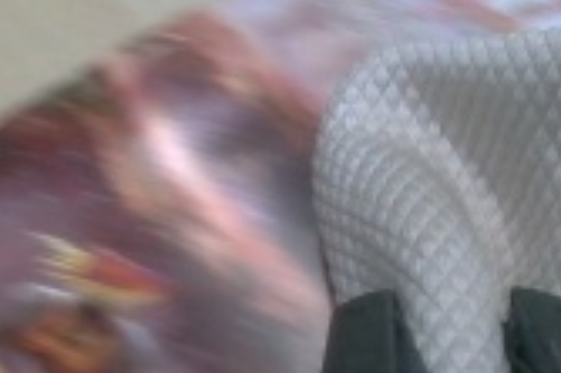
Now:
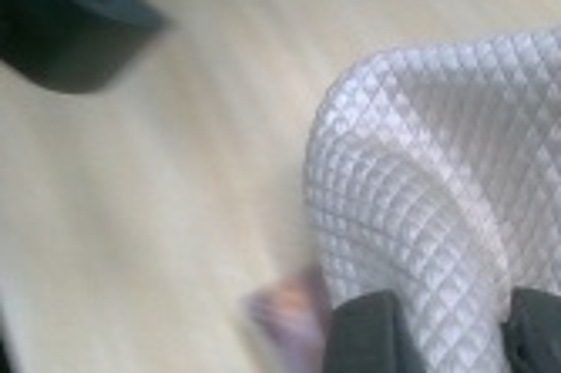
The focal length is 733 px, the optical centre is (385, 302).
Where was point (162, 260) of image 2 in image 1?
out of view
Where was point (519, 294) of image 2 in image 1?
moved
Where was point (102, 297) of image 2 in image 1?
out of view
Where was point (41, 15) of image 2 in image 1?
out of view
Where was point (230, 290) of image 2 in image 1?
out of view
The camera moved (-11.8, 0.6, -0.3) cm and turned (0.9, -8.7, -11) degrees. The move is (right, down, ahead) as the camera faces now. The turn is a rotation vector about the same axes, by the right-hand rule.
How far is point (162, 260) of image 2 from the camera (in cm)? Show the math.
In image 1: out of view, so can't triangulate
Estimated depth ≈ 13.7 cm
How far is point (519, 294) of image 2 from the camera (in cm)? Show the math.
In image 1: it moved, so can't triangulate
Estimated depth ≈ 8.9 cm
